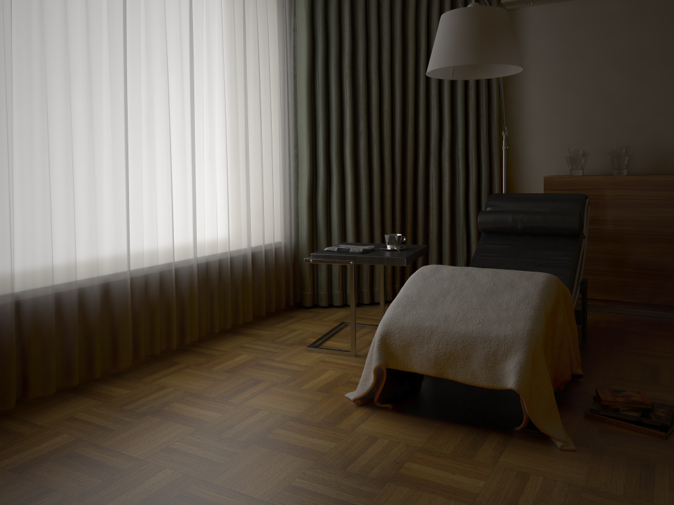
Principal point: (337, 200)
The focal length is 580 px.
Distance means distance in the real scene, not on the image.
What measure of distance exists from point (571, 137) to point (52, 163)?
3.46 meters

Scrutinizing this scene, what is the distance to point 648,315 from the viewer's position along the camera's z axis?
12.1 feet

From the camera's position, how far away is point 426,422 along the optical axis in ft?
7.19

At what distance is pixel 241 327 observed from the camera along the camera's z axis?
357cm

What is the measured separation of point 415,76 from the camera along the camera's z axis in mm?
4220

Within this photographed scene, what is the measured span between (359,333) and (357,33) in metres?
2.02

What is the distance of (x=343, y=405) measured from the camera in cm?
236

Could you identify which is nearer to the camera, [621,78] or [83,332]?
[83,332]

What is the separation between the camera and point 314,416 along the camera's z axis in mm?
2257

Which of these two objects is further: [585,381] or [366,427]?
[585,381]

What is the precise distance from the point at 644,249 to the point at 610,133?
0.92 meters

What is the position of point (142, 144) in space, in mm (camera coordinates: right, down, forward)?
(-956, -272, 2857)

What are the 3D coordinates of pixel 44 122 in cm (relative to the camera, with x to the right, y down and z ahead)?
(-119, -32, 237)

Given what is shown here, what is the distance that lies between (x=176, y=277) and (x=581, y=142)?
3.00m

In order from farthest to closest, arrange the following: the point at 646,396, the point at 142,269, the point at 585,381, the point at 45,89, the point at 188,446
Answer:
the point at 142,269 → the point at 585,381 → the point at 45,89 → the point at 646,396 → the point at 188,446

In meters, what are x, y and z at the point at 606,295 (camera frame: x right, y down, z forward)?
(1.76, 0.62, 3.81)

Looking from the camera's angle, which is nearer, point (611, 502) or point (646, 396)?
point (611, 502)

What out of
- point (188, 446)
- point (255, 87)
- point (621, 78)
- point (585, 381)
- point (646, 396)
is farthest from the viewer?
point (621, 78)

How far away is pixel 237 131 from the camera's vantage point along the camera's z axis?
343cm

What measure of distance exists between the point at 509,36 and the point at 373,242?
6.21ft

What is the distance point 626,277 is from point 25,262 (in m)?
3.43

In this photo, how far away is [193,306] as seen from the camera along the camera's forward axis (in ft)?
10.3

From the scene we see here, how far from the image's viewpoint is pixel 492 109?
14.2 feet
